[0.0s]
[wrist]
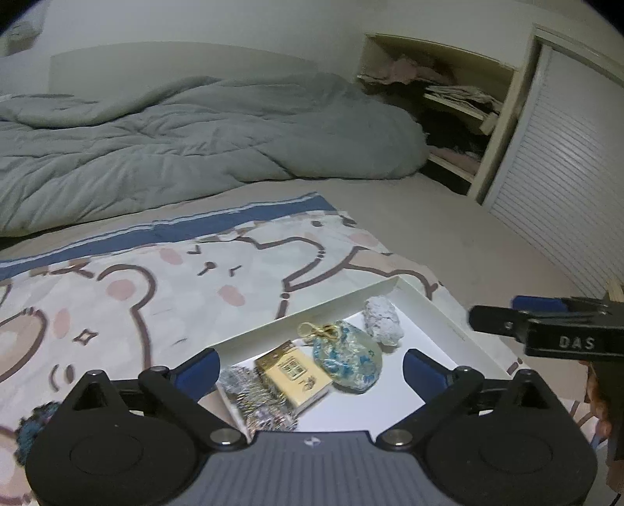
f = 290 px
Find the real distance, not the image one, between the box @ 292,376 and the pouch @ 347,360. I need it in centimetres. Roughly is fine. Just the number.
7

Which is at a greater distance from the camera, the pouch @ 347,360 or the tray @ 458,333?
tray

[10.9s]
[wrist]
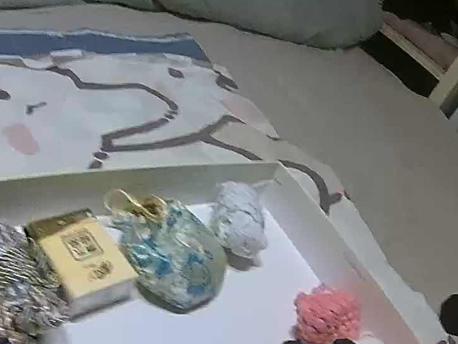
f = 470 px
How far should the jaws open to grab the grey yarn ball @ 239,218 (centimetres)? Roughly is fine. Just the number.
5

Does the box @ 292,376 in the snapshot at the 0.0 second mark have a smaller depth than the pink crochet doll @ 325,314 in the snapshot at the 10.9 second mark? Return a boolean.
true

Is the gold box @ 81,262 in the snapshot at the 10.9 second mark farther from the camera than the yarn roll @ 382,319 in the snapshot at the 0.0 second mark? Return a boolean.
false

